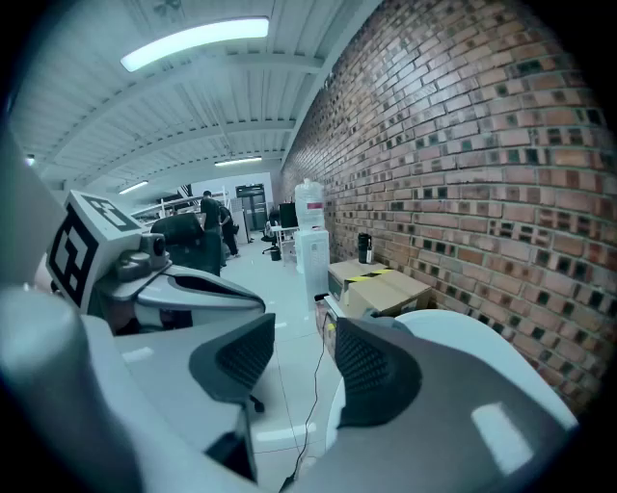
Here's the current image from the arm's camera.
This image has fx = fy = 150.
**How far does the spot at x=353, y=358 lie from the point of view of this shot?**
Depth: 6.7 centimeters.

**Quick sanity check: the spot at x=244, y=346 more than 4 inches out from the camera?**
nope

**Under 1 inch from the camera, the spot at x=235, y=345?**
nope

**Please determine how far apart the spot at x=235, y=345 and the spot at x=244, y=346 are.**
0.7 centimeters

